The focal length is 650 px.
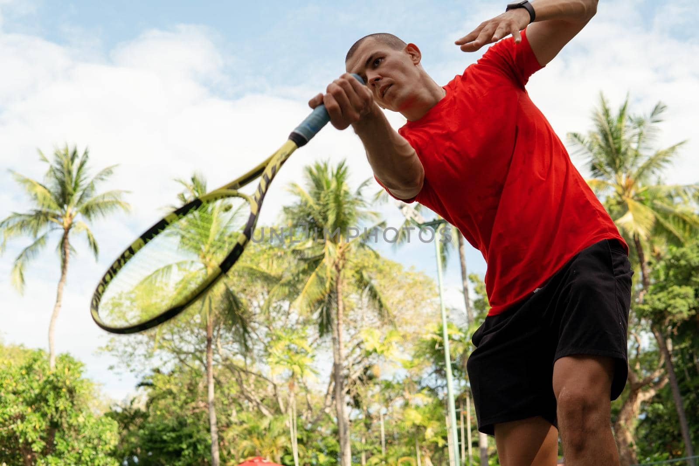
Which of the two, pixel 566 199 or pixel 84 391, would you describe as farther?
pixel 84 391

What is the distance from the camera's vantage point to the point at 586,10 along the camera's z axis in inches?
86.0

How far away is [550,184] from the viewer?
2.07 m

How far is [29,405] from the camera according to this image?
20766mm

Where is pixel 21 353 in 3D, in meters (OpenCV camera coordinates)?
(-22.39, 8.23, 44.06)

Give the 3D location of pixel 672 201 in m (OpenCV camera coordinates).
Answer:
(14.09, -1.39, 28.17)

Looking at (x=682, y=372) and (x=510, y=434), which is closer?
(x=510, y=434)

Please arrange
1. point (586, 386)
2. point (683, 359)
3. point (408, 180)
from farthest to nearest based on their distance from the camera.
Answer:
point (683, 359) > point (408, 180) > point (586, 386)

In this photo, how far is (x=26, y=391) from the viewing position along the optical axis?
20.5 meters

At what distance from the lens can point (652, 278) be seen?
2908 centimetres

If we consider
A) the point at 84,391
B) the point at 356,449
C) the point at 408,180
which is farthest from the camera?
the point at 356,449

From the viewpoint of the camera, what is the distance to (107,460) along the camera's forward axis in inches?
819

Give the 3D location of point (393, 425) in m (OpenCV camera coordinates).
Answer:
(2.33, 10.19, 34.22)

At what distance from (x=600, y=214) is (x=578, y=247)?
0.54 ft

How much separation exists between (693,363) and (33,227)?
28509 mm

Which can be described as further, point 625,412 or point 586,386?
point 625,412

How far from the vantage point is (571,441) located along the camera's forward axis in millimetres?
1787

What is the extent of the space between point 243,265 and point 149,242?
88.1ft

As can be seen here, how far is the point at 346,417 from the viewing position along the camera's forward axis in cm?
2781

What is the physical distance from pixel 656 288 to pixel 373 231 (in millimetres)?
11394

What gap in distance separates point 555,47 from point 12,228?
3063 cm

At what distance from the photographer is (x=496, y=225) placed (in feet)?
6.91

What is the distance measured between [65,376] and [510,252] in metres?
21.7
